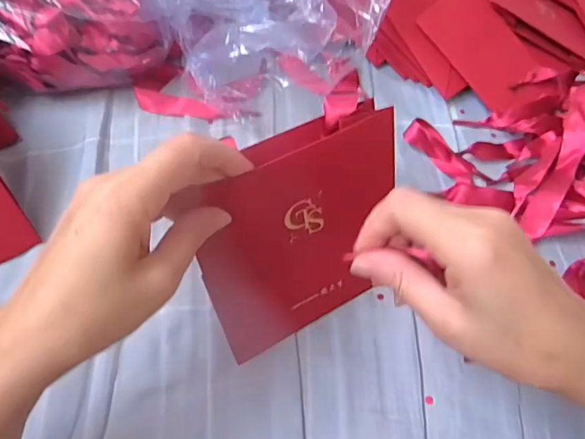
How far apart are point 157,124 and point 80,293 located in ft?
0.883

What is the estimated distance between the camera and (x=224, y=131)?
418 mm

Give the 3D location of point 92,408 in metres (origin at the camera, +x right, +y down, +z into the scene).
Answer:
(-0.132, 0.125, 0.298)

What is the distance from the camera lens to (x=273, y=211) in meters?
0.270

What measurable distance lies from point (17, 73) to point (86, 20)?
8.6 centimetres

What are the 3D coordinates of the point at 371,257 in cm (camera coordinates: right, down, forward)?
(4.1, 2.0, 23.8)

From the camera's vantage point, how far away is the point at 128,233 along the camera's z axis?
19.0 cm

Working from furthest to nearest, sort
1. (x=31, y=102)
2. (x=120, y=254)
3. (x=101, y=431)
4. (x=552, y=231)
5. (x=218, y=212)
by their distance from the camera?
1. (x=31, y=102)
2. (x=552, y=231)
3. (x=101, y=431)
4. (x=218, y=212)
5. (x=120, y=254)

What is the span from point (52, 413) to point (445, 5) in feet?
1.550

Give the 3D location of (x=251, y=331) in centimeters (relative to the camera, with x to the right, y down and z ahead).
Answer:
(-2.7, 7.4, 30.3)

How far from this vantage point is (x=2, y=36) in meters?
0.370

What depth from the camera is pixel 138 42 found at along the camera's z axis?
0.399 meters

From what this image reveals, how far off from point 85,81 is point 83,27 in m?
0.055

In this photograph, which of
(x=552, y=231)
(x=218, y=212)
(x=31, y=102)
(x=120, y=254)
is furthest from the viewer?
(x=31, y=102)

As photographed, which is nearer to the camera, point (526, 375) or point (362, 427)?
point (526, 375)

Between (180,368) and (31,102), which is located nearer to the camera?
(180,368)

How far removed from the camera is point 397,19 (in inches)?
17.17

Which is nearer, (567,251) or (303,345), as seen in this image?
(303,345)

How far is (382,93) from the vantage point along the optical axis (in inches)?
17.74

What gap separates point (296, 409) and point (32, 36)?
1.178 ft

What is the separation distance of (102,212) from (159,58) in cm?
28.3

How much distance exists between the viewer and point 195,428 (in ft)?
0.965

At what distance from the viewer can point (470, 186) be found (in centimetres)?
38.0
